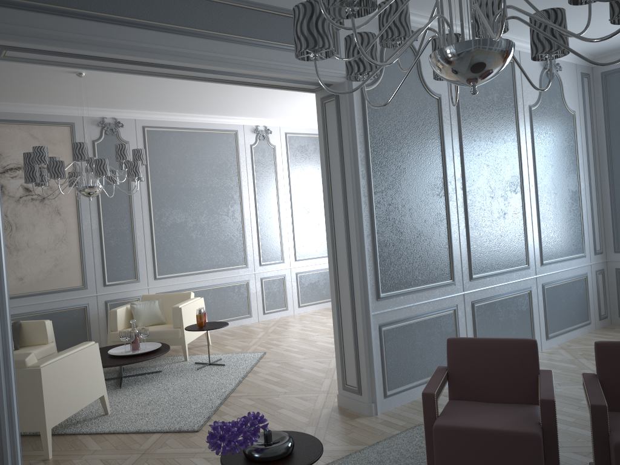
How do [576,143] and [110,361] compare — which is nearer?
[110,361]

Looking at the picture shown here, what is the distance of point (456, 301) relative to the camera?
406 cm

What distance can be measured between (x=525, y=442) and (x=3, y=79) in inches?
191

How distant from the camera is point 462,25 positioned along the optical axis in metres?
1.44

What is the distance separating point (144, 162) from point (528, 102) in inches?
136

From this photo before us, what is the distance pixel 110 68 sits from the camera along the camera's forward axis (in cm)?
281

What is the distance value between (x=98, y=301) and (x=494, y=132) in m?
4.50

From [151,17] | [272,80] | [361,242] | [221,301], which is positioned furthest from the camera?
[221,301]

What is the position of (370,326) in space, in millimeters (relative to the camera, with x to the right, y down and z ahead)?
(396, 676, 3525)

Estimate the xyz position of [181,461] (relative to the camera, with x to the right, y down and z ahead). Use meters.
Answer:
(-0.73, 1.35, 3.04)

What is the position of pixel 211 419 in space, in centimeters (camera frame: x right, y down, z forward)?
(-68, 135, 367)

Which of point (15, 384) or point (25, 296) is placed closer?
point (15, 384)

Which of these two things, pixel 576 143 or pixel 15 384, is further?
pixel 576 143

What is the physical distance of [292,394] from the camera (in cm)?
408

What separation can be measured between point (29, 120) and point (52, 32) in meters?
3.71

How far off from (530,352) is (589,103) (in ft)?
12.4

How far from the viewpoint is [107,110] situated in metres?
6.09

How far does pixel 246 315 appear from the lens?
712cm

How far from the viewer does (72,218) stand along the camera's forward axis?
19.3 ft

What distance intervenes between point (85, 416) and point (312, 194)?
470 centimetres

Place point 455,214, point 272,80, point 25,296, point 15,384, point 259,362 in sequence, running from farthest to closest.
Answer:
1. point 25,296
2. point 259,362
3. point 455,214
4. point 272,80
5. point 15,384

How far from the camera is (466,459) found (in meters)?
2.31

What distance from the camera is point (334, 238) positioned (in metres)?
3.67
